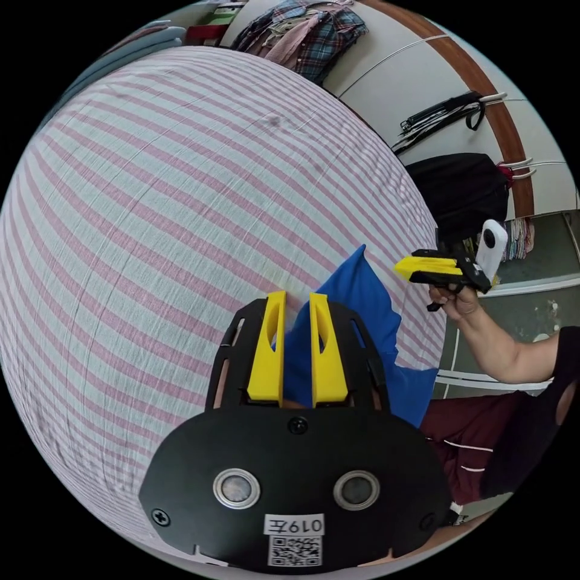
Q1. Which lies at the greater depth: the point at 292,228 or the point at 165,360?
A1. the point at 292,228

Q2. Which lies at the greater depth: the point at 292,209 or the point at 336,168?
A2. the point at 336,168

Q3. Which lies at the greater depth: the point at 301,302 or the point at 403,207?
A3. the point at 403,207

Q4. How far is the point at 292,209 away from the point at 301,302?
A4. 5.1 inches

